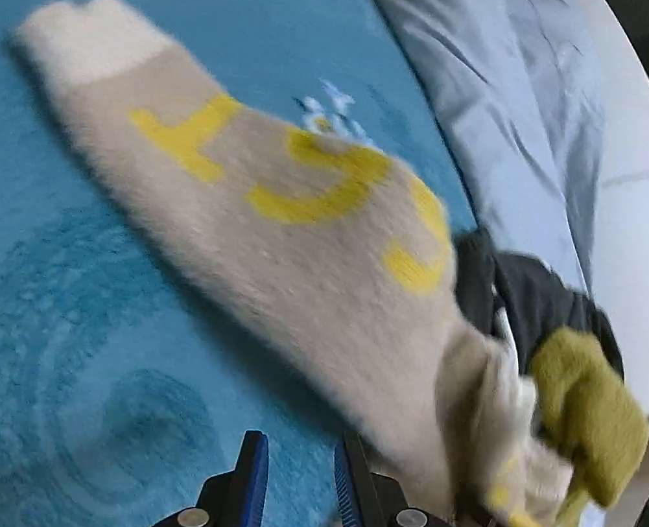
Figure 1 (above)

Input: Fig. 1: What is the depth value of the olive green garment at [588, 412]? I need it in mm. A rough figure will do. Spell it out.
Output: Three hundred forty-five millimetres
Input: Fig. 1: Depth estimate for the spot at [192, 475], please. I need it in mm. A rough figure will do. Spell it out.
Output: One hundred thirty-nine millimetres
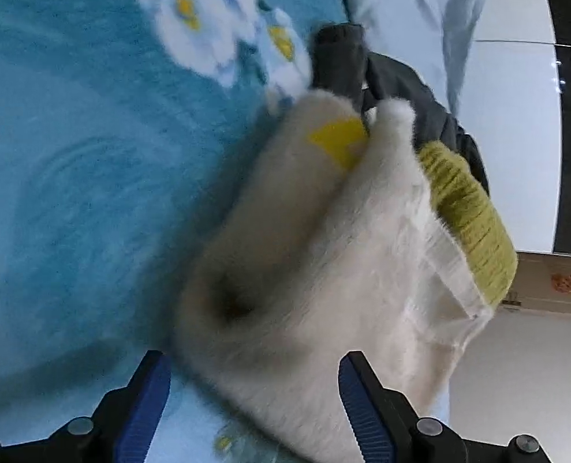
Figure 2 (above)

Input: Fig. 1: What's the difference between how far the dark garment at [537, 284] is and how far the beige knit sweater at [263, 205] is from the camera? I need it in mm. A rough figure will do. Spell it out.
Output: Two hundred fifty-five millimetres
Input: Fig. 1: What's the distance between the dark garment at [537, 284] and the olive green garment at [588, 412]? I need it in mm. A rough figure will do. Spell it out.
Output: One hundred sixty millimetres
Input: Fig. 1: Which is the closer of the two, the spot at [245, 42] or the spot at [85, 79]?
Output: The spot at [85, 79]
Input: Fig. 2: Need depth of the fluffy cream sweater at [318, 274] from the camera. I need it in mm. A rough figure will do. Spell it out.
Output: One hundred fifty-one millimetres
